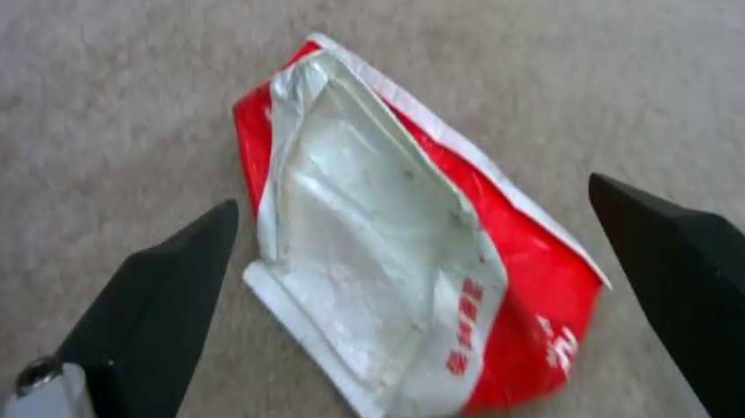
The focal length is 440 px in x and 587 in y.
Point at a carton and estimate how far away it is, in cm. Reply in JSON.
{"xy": [416, 252], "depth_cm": 16.2}
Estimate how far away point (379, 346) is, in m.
0.161
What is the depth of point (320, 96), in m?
0.163
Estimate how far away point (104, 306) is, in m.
0.082
